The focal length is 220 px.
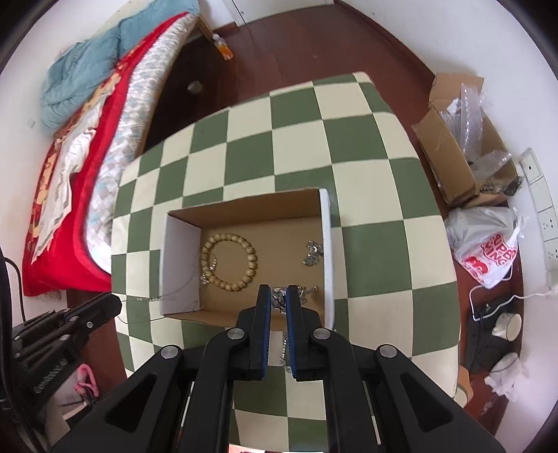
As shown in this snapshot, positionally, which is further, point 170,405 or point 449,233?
point 449,233

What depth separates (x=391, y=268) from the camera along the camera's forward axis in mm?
207

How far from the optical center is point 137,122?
19.05 inches

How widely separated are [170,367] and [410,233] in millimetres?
243

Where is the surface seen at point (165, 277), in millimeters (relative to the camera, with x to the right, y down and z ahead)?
(-123, 45, 211)

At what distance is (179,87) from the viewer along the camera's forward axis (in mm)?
1148

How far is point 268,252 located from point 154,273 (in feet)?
0.645

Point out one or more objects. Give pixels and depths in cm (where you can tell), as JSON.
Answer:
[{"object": "silver chain", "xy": [284, 351]}, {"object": "box", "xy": [244, 206], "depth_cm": 21.2}, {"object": "bracelet", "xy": [228, 261]}, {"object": "table", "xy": [314, 139], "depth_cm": 26.3}]

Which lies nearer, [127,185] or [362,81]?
[362,81]

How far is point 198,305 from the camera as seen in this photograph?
258 mm

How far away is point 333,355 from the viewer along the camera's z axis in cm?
6.4

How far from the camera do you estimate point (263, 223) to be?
0.848 feet

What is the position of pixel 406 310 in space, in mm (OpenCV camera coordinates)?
(139, 80, 193)

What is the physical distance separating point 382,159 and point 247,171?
0.584ft

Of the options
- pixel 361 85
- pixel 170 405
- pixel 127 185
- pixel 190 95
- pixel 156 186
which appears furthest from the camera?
pixel 190 95

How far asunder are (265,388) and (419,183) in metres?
0.312

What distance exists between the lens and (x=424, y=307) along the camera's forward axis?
0.186 meters

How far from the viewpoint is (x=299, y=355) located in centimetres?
7.0
